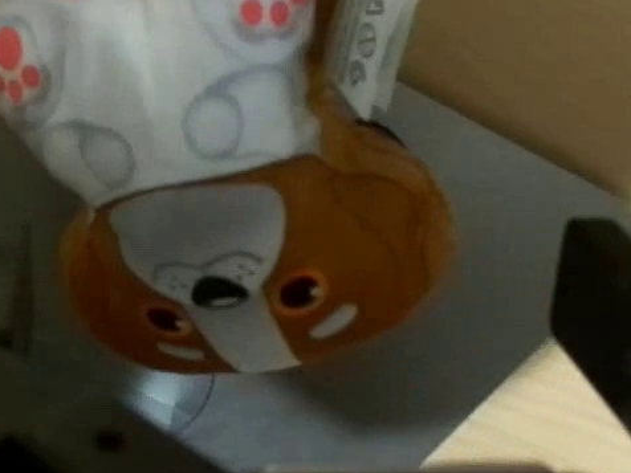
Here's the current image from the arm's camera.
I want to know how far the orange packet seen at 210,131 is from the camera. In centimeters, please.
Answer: 21.2 cm
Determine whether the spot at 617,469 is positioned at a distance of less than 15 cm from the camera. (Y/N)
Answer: N
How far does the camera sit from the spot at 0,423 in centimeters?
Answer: 9.3 cm
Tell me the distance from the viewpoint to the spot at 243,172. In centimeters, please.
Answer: 21.9 cm
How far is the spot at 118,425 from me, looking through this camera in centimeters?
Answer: 9.3 cm
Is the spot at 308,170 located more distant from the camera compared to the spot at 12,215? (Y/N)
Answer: N
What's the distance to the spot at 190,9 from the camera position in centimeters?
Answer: 20.6 cm
